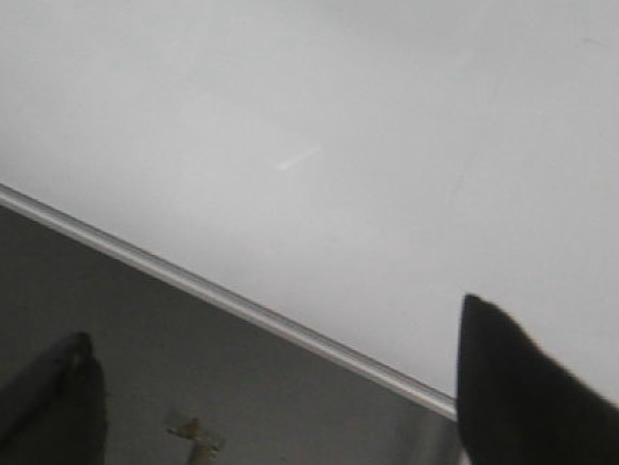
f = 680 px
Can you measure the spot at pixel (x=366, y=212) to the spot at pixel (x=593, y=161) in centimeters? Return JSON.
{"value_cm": 11.8}
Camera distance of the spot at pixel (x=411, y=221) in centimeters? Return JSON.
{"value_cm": 38.2}
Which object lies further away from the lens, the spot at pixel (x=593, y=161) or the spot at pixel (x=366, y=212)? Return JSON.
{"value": "spot at pixel (x=366, y=212)"}
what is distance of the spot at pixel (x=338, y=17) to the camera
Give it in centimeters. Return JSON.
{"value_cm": 32.3}
